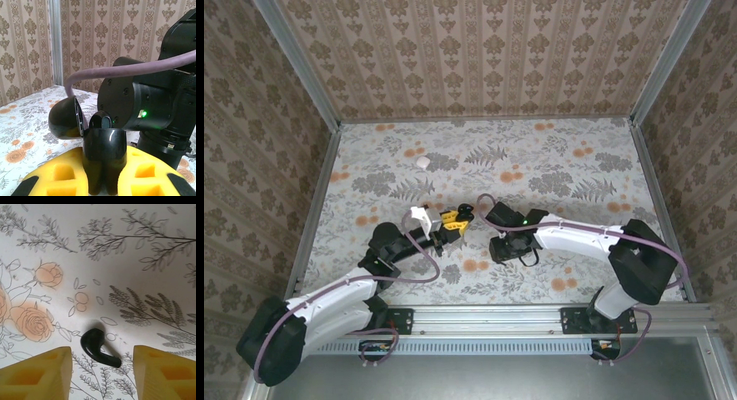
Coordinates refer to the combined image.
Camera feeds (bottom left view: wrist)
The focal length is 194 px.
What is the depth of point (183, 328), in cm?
11.7
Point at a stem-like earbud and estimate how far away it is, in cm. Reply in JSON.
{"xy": [98, 344], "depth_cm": 12.5}
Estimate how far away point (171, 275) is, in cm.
11.1
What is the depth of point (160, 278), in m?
0.113
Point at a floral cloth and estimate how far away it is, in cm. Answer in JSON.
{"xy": [164, 222], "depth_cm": 10.5}
